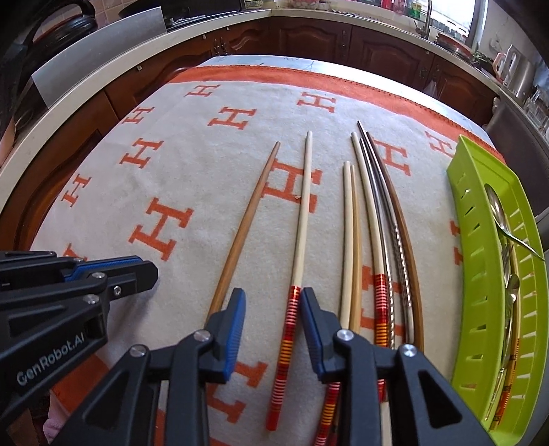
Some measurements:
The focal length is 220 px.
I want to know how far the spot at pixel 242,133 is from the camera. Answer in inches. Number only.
8.2

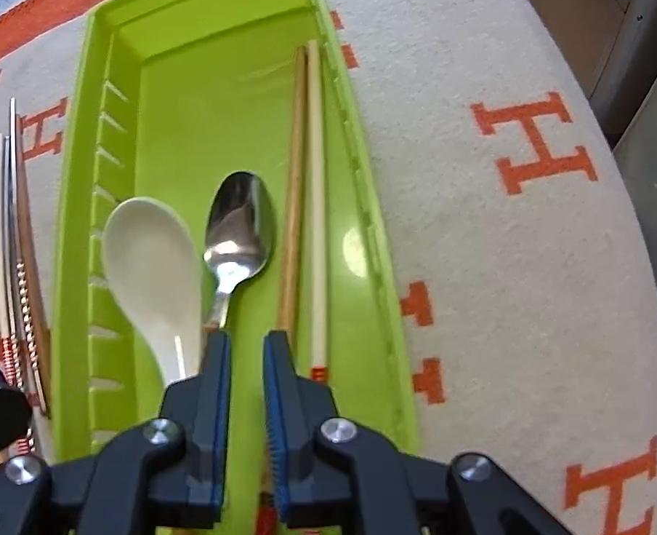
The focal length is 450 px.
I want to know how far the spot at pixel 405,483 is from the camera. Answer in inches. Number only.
2.8

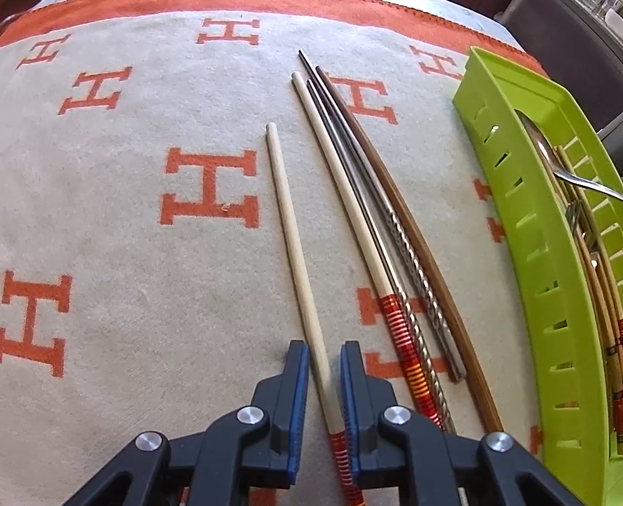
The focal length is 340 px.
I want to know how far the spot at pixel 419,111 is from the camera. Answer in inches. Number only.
8.0

